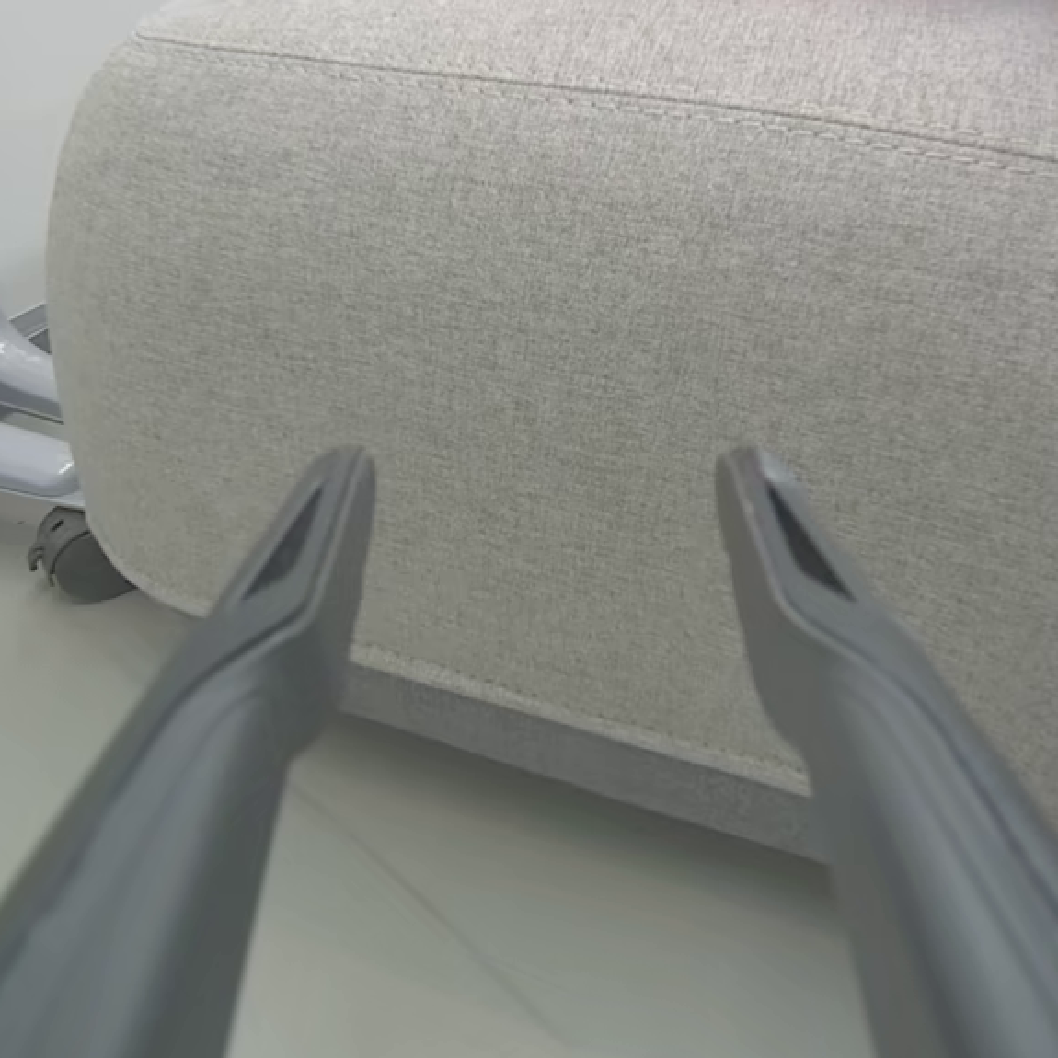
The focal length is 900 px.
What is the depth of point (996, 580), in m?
0.25
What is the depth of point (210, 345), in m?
0.29
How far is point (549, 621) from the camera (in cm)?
30.2
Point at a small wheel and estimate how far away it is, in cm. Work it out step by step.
Location: (69, 556)
Edges: (41, 521), (99, 602)
Size in the image = sqrt((99 - 41)^2 + (602 - 521)^2) = 100 px
Actual size ≈ 5.6 cm
Distance from the camera = focal length * actual size / size in the image = 900 * 5.6 / 100 = 50.4 cm
